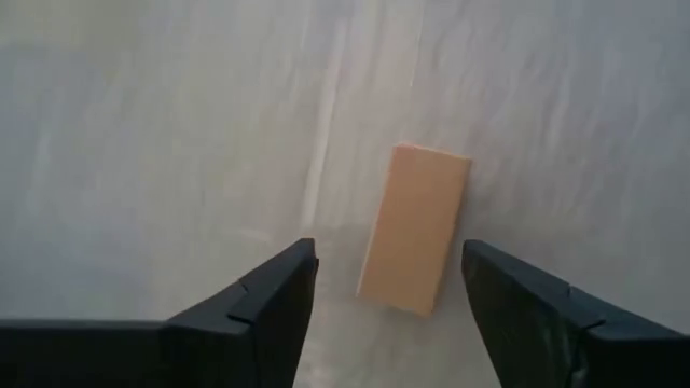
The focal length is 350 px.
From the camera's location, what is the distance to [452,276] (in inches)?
5.59

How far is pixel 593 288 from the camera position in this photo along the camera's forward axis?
13.3 cm

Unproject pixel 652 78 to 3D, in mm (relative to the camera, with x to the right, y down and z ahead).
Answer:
(116, -46, 132)

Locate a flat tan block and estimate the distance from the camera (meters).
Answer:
(415, 227), 0.130 meters

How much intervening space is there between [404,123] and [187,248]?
11.4 centimetres

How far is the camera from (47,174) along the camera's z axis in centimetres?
17.5

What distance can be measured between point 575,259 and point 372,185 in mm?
84

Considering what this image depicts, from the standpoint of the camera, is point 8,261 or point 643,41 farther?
point 8,261

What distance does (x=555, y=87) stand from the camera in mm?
137

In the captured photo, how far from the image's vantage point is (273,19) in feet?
0.518

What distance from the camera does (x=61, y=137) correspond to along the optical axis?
0.573ft

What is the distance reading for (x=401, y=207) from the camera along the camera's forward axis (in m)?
0.131

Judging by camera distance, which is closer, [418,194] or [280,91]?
[418,194]

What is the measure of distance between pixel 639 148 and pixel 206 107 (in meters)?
0.182

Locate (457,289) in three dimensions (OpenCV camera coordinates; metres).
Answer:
(0.044, 0.037, 0.142)

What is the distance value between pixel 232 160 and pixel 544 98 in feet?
0.442

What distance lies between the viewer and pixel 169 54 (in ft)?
0.544
